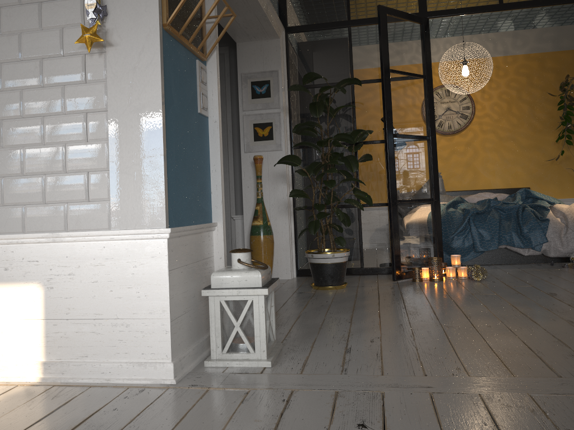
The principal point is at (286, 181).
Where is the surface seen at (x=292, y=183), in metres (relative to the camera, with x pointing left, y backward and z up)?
(-0.05, -4.68, -0.02)

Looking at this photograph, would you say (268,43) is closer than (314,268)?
No

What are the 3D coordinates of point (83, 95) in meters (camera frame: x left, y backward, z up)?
(0.82, -2.00, 0.35)

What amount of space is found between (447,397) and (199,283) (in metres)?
1.14

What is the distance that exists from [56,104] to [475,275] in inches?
127

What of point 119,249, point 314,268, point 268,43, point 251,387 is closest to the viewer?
point 251,387

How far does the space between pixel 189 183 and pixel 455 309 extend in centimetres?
177

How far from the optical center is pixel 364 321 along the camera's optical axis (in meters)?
2.77

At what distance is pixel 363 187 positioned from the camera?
15.0 ft

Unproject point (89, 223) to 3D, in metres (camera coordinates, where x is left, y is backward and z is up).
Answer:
(0.79, -1.98, -0.17)

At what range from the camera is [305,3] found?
15.6 ft

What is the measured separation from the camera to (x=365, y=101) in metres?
4.61

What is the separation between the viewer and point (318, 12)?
4.72m

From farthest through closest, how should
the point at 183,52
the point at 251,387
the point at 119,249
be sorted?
the point at 183,52 > the point at 119,249 > the point at 251,387

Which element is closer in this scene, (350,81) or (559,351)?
(559,351)

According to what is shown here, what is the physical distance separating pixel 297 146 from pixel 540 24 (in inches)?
170

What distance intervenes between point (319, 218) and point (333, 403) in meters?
2.27

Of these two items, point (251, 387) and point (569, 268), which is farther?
point (569, 268)

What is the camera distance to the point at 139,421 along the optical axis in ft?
5.15

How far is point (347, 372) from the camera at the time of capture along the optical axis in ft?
6.34

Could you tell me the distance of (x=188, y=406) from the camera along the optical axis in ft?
5.49

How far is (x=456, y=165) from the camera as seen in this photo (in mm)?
6997

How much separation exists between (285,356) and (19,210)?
1.27 metres
